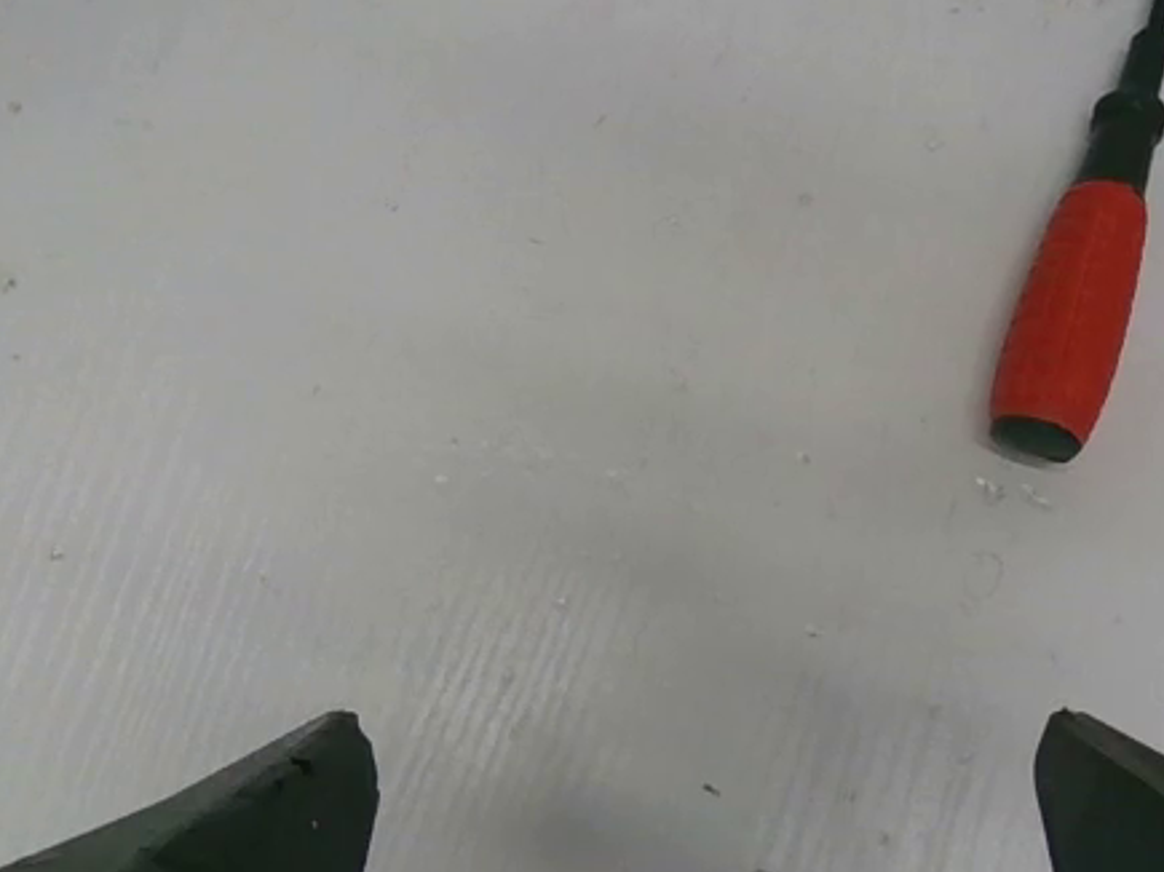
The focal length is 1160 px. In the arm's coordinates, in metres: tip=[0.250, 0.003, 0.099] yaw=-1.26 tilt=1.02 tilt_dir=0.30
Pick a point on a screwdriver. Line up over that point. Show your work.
Screwdriver: pixel (1069, 327)
Going straight down, the gripper lands at: (701, 753)
Offset right in the image ≈ 0.071 m
Offset up in the image ≈ 0.082 m
Image right, in the arm's axes = (cos(yaw), sin(yaw)) = (cos(-1.26), sin(-1.26)) = (0.306, -0.952)
Image up, in the arm's axes = (-sin(yaw), cos(yaw)) = (0.952, 0.306)
Move = offset right × image right + offset up × image up = 0.071 × (0.306, -0.952) + 0.082 × (0.952, 0.306) = (0.100, -0.042) m
New position = tip + move = (0.250, 0.003) + (0.100, -0.042) = (0.350, -0.039) m
Distance to move = √(0.100² + (-0.042)²) = 0.108 m
Lined up before moving (within 0.02 m)? 0.108 ≥ 0.02, so no
